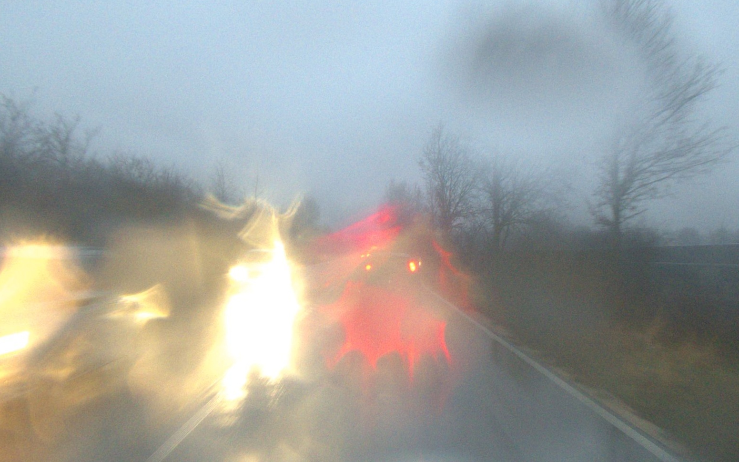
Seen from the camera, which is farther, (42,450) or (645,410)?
(645,410)

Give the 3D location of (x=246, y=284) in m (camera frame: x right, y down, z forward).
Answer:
(-4.37, 1.83, 27.57)

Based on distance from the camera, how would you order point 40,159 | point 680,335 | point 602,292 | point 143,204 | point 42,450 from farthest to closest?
point 143,204, point 40,159, point 602,292, point 680,335, point 42,450

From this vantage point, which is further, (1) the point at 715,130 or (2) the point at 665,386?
(1) the point at 715,130

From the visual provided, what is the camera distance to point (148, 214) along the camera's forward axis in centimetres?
3650

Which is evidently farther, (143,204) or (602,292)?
(143,204)

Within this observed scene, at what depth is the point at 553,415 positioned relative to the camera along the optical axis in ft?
22.5

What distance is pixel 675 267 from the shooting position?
58.5ft

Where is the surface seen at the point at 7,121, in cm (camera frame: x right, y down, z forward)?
(-1347, -387, 2916)

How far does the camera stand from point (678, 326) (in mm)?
15142

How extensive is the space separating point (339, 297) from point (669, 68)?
961 cm

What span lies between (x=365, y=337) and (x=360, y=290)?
112 centimetres

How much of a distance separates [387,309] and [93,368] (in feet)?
37.8

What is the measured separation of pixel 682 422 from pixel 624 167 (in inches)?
485

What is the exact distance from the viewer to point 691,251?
17768mm

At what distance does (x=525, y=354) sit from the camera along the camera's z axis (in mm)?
11852

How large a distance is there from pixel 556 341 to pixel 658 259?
584 cm

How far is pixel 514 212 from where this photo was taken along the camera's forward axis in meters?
34.8

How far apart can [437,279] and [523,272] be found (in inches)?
558

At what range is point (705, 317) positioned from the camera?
42.5ft

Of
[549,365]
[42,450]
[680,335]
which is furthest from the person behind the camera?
[680,335]

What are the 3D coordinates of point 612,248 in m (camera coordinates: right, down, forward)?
(6.07, 0.42, 18.99)

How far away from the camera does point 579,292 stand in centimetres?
2242
